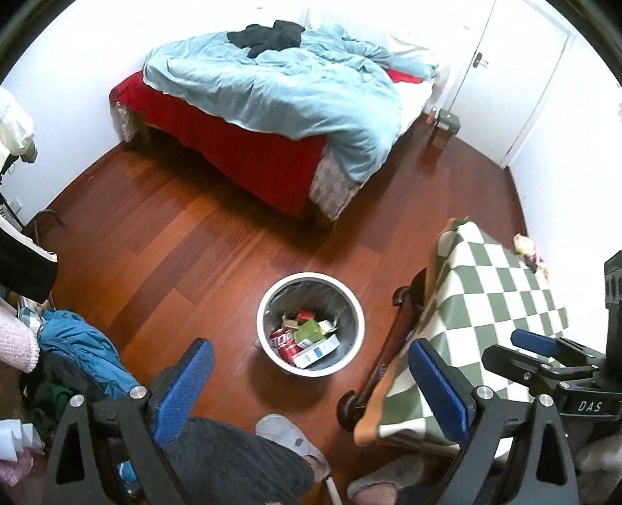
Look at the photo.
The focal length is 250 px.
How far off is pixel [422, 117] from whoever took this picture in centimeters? 226.6 centimetres
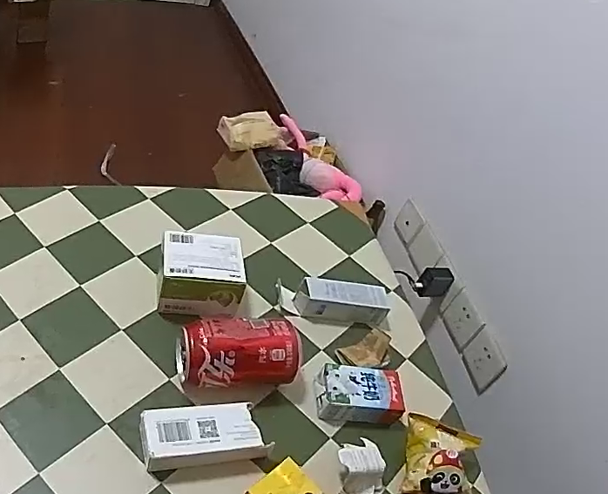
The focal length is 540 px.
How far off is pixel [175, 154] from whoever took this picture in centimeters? 159.0 centimetres
